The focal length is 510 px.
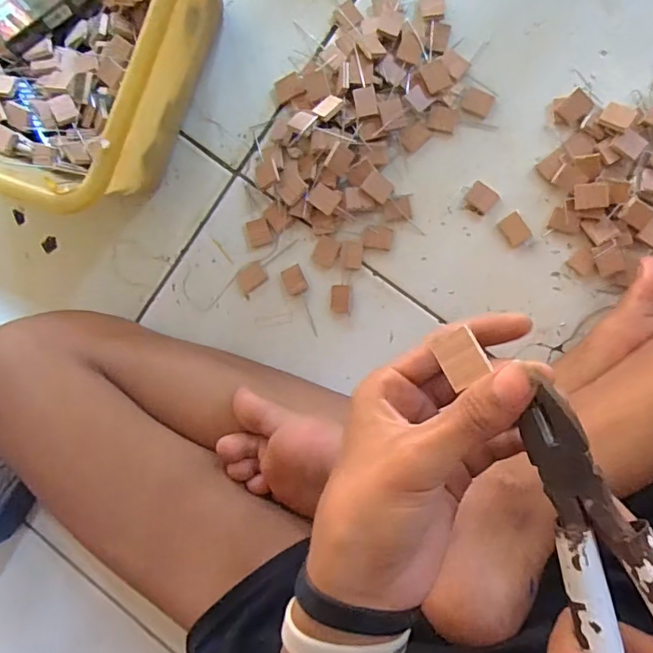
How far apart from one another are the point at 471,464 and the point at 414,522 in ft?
0.19

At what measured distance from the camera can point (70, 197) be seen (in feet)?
1.22

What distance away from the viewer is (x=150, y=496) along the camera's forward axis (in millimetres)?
366

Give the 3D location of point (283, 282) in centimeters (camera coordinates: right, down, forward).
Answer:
(-3.8, -4.0, 46.2)

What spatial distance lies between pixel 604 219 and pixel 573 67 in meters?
0.13

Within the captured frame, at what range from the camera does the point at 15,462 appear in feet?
1.33

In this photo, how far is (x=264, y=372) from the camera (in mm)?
449

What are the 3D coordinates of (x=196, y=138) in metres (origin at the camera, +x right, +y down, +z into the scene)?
(-0.119, -0.174, 0.473)

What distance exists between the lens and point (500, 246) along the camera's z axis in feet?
1.39

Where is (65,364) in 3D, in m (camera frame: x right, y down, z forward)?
(-0.191, 0.027, 0.396)

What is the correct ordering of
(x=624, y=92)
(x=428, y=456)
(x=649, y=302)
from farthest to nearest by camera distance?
(x=624, y=92), (x=649, y=302), (x=428, y=456)

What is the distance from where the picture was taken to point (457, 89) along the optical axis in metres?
0.42

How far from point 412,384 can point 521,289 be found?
216 mm

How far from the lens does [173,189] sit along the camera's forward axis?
484mm

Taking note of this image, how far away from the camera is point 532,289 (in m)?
0.42

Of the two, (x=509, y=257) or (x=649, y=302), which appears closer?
(x=649, y=302)

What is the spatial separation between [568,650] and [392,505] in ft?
0.31

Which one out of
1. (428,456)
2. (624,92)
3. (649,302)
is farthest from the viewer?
(624,92)

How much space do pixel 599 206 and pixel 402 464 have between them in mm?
297

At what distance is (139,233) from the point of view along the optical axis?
1.621ft

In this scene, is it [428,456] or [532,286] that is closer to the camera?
[428,456]

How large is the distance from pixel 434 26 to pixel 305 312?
27.2 centimetres

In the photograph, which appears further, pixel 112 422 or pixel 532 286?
pixel 532 286
